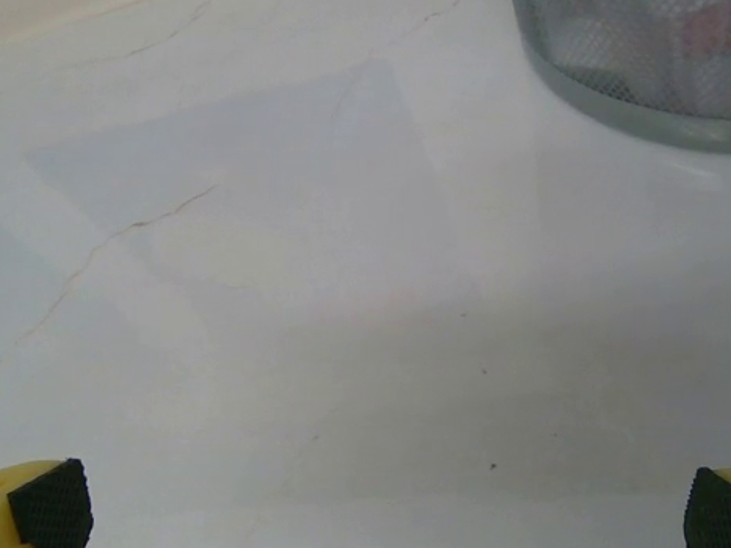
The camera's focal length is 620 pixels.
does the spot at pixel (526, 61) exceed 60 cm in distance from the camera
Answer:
no
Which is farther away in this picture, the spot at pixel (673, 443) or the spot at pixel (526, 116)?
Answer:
The spot at pixel (526, 116) is the farther one.
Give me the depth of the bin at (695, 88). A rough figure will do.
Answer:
20 cm.
